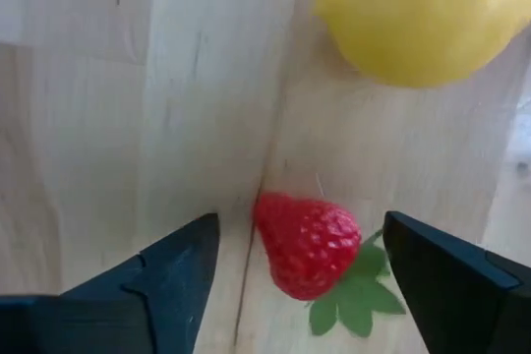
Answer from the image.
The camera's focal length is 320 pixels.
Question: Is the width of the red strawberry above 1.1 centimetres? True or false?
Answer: true

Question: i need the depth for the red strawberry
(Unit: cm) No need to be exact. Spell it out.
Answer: nine centimetres

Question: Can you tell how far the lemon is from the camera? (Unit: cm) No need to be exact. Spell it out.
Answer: eight centimetres

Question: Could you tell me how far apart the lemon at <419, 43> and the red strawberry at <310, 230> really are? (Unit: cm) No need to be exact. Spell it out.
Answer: six centimetres

